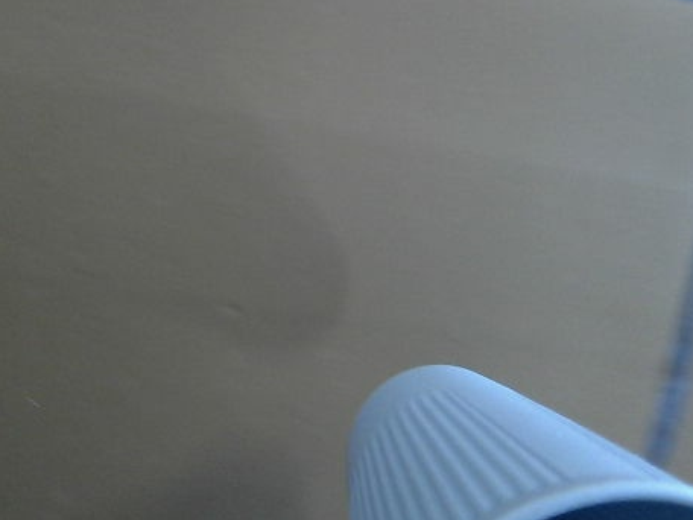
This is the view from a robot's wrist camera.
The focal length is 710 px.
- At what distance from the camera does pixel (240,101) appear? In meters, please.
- That's 0.272 meters.
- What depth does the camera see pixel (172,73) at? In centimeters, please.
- Pixel (172,73) sits about 26.7 centimeters away.
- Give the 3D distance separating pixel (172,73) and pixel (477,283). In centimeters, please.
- Around 14.9 centimeters.
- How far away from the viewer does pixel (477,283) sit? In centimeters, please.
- 29.7 centimeters.
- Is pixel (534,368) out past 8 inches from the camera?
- yes
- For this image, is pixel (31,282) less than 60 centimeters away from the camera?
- yes
